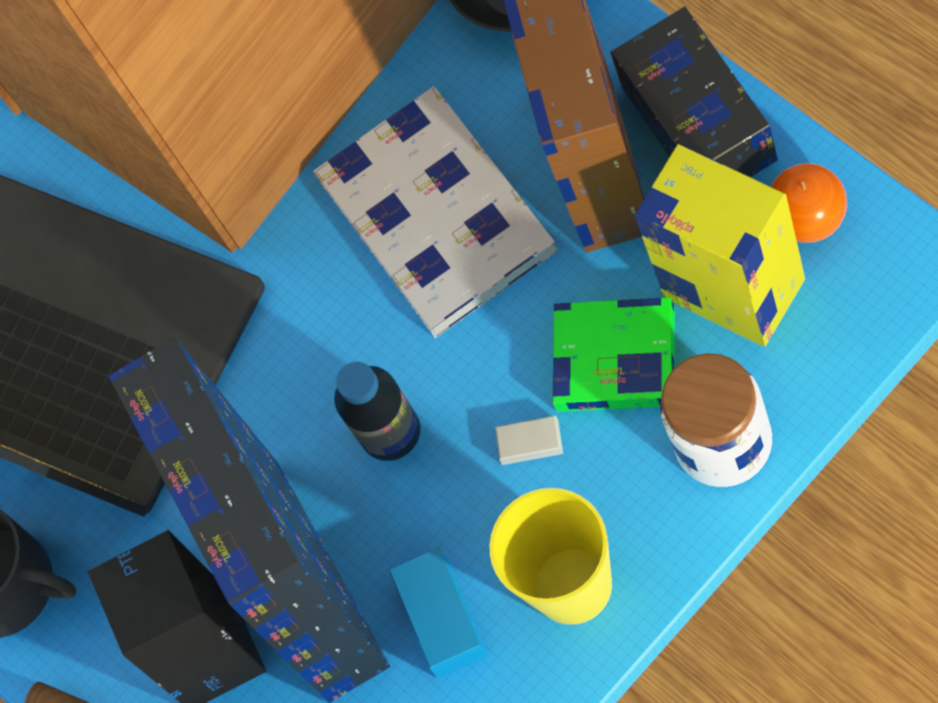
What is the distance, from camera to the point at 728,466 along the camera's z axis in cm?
215.6

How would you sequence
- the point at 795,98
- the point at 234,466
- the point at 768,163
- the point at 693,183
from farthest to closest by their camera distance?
the point at 795,98 > the point at 768,163 > the point at 693,183 > the point at 234,466

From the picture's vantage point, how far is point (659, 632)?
217.5 cm

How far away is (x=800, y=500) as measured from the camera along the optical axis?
114.89 inches

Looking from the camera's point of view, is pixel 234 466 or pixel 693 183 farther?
pixel 693 183

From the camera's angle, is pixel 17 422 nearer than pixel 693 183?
No

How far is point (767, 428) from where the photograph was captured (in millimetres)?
2170

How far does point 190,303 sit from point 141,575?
0.323 metres

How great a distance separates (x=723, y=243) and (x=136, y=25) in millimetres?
453

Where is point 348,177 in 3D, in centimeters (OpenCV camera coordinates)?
(-9.9, -14.3, 234.1)

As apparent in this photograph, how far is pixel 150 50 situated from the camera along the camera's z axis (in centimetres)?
207.2

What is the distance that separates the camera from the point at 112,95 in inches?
82.78

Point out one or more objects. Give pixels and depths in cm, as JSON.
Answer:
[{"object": "mug", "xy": [25, 578], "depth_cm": 221.8}, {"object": "jar", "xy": [715, 420], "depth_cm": 211.2}]

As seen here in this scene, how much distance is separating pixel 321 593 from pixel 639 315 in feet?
1.278

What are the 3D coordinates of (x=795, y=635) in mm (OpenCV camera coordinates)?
(328, 286, 2870)

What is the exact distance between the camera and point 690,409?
211.9cm

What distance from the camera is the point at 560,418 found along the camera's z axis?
2.251 m

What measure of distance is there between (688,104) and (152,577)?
0.565 m
